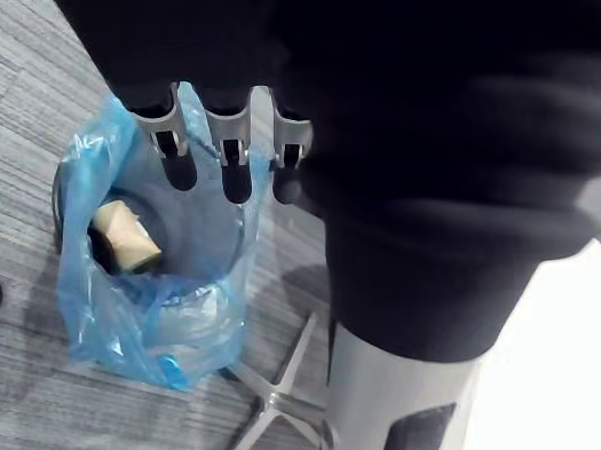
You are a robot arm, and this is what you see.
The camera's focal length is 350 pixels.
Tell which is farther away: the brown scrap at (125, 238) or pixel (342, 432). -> the brown scrap at (125, 238)
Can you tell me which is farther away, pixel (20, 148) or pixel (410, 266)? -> pixel (20, 148)
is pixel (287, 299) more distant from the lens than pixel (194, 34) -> yes
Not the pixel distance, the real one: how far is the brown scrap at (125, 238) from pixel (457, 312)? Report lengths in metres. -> approximately 0.54m
